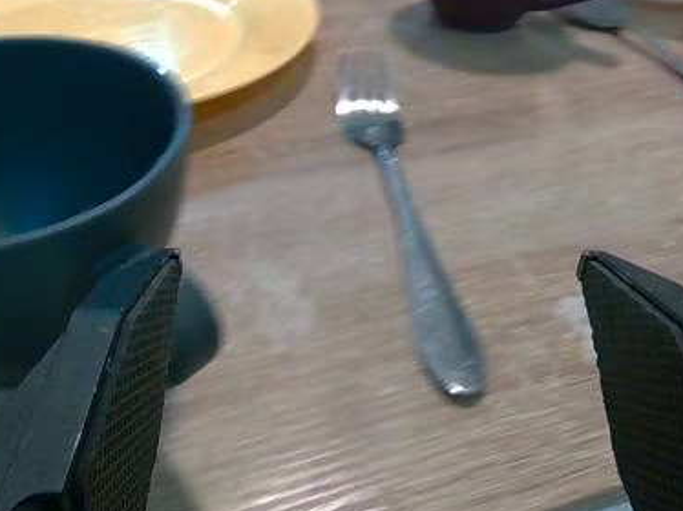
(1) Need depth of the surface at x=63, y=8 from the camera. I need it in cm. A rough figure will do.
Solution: Approximately 37 cm.
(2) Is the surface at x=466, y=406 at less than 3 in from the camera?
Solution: no
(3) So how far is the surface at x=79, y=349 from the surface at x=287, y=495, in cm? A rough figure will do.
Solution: About 12 cm.
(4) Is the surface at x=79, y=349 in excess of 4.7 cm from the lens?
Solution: yes
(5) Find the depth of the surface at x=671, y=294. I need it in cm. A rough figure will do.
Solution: Somewhere near 9 cm.
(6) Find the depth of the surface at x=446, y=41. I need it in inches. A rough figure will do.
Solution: The surface at x=446, y=41 sits about 16 in away.
